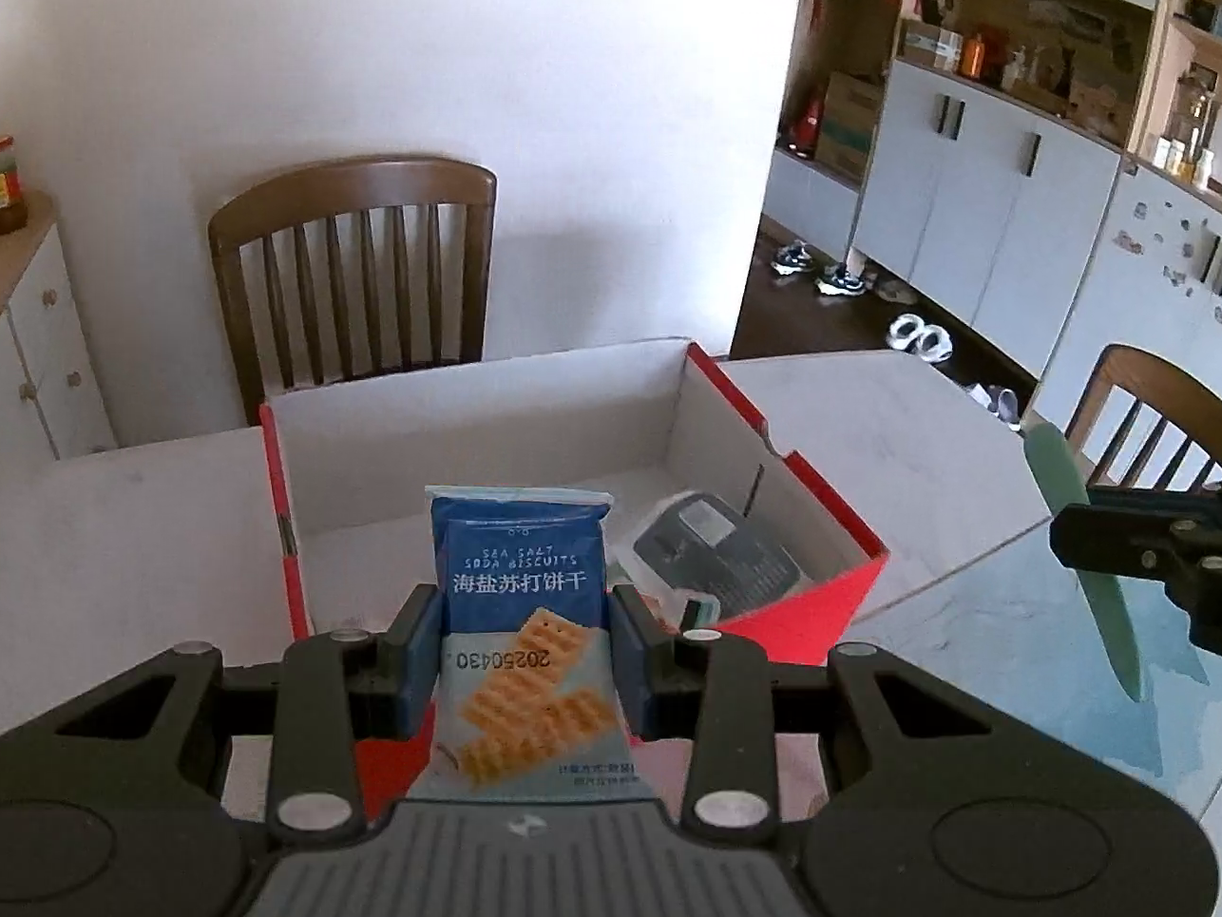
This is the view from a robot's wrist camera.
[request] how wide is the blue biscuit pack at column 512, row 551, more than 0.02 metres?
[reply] Yes.
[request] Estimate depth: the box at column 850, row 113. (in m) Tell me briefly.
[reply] Roughly 2.36 metres.
